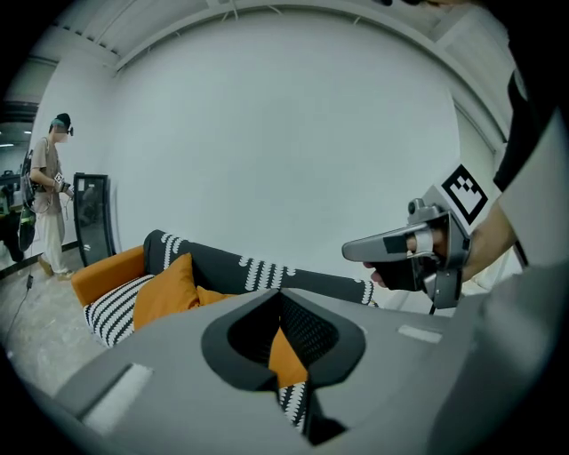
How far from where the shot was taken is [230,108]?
24.53 inches

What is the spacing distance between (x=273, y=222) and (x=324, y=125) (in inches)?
23.04

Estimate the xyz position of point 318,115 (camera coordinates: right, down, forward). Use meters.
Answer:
(0.183, -0.594, 0.578)

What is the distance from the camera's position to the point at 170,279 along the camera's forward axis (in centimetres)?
44.7

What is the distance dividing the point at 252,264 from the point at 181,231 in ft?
1.83

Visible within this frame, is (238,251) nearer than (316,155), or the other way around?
(316,155)

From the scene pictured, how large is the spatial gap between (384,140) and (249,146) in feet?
2.44

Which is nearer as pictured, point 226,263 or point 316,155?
point 316,155

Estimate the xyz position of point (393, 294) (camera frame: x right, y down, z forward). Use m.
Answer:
(0.768, 0.477, 0.732)

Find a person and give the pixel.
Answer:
[48, 203]

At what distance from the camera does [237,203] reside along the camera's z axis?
0.72 m

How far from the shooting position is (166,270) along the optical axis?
21.77 inches

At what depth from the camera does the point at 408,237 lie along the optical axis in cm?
10.9

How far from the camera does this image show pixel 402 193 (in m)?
0.60

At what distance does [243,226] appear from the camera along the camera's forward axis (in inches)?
28.95

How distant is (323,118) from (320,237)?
64.1cm

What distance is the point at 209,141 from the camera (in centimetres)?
67.3

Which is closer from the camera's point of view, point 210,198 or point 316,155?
point 316,155
